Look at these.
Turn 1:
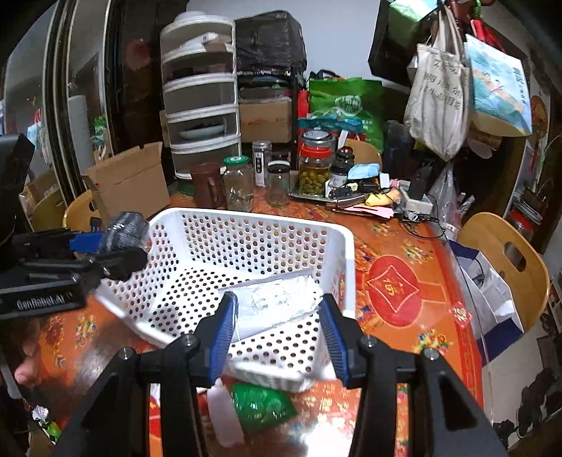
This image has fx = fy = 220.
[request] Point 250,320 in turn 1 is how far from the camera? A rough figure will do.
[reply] Looks like 12 cm.
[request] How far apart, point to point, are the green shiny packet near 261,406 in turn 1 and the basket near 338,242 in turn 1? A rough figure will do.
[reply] Somewhere around 23 cm.
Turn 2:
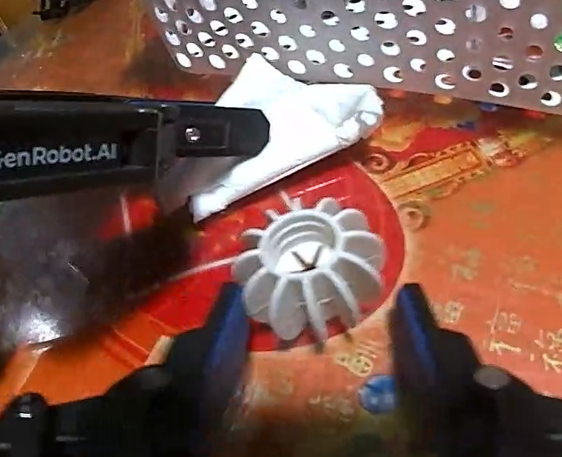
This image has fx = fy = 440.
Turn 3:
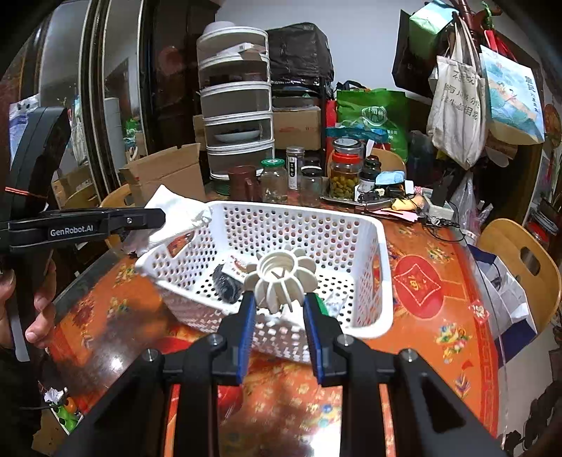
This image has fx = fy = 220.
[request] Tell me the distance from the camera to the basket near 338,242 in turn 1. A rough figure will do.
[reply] Around 29 cm.
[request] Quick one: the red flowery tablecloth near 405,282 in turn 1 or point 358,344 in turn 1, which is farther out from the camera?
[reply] The red flowery tablecloth near 405,282 in turn 1 is further away.
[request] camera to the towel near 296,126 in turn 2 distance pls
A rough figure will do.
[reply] That's 17 cm.
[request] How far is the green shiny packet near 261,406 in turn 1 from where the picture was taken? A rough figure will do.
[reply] It's 19 cm away.
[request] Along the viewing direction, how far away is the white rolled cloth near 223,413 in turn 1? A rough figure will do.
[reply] Roughly 17 cm from the viewpoint.
